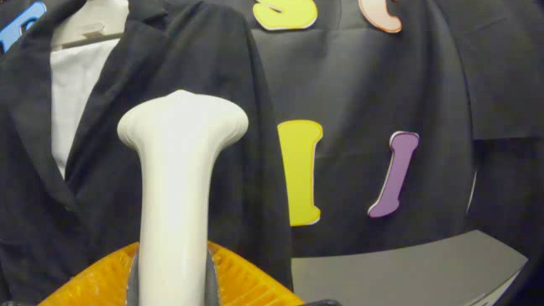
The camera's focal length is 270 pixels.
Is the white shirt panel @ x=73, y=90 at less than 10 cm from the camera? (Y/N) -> N
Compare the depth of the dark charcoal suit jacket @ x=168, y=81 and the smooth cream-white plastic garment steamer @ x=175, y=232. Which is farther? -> The dark charcoal suit jacket.
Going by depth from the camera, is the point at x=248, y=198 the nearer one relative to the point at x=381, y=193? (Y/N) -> Y
